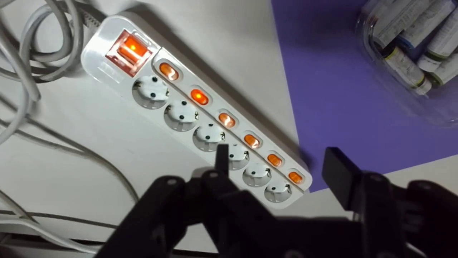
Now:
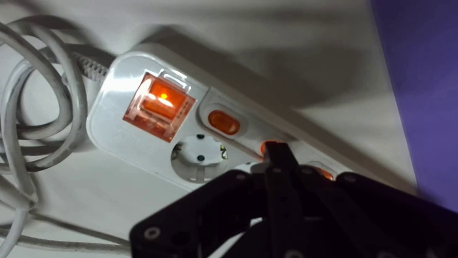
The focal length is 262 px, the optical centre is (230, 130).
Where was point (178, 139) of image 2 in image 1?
[138, 76]
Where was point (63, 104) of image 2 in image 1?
[66, 40]
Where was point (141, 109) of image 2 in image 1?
[117, 52]
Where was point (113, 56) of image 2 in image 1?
[105, 16]
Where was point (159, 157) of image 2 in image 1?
[125, 86]
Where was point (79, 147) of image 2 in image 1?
[71, 73]
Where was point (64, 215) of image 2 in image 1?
[50, 123]
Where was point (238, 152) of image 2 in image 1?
[176, 92]
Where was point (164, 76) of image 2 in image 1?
[135, 34]
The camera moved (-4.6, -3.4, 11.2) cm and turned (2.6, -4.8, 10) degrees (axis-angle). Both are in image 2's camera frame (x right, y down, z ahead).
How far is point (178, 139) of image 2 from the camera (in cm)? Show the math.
In image 1: (138, 76)
Lens distortion: small
With the camera's turn undone = (138, 76) rotated by (-2.6, 4.8, -10) degrees = (156, 104)
Disparity in y = 104 - 139 = -35 px
Pixels from centre = 104 - 130 = -26 px
Depth = (focal length * move down - pixels from centre * move ahead) / disparity = (262 * (-3.4) - (-26) * 11.2) / (-35) = (-890.8 - (-291.2)) / (-35) = -599.6 / (-35) = 17.1 cm
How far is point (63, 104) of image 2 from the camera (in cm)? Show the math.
In image 1: (66, 40)
Lens distortion: small
With the camera's turn undone = (66, 40) rotated by (-2.6, 4.8, -10) degrees = (86, 83)
Disparity in x = 86 - 63 = 23 px
Pixels from centre = 86 - 230 = -144 px
Depth = (focal length * move right - pixels from centre * move ahead) / disparity = (262 * (-4.6) - (-144) * 11.2) / 23 = (-1205.2 - (-1612.8)) / 23 = 407.6 / 23 = 17.7 cm
